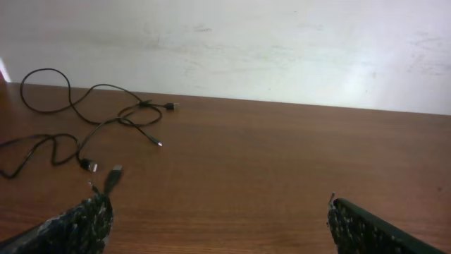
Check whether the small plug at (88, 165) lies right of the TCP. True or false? false
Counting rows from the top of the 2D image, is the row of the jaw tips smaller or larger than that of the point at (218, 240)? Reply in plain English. The row number is smaller for the jaw tips.
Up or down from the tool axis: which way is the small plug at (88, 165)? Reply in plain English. In gripper coordinates, pointing straight at the small plug at (88, 165) requires the gripper to move down.
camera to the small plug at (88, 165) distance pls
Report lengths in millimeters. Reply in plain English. Along the camera's viewing axis, the small plug at (88, 165) is 348 mm out.
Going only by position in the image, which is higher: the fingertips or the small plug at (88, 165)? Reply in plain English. In the image, the small plug at (88, 165) appears higher than the fingertips.
